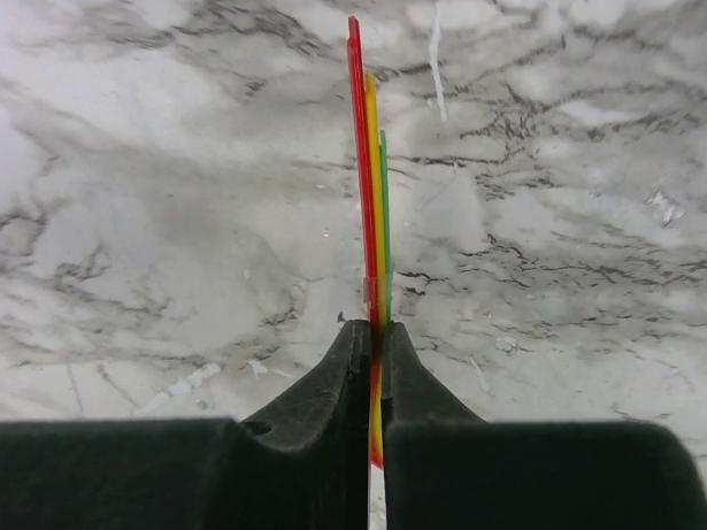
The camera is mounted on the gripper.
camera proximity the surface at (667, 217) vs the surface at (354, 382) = surface at (354, 382)
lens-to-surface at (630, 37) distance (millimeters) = 127
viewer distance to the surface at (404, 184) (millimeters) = 161
